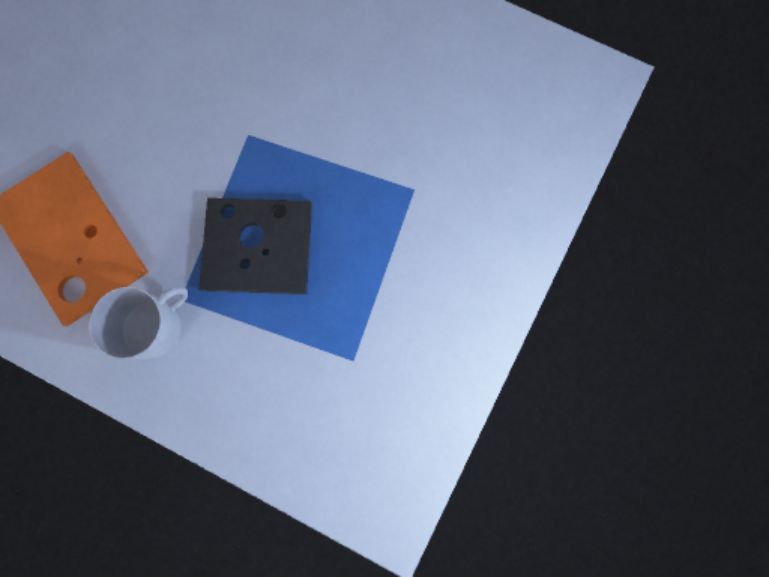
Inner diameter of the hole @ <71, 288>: 39 mm
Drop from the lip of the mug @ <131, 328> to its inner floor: 80 mm
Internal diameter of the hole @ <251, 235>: 37 mm
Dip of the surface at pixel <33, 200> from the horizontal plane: 0 degrees
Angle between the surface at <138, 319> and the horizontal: 0 degrees
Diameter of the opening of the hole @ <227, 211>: 22 mm
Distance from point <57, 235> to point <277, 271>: 318 mm
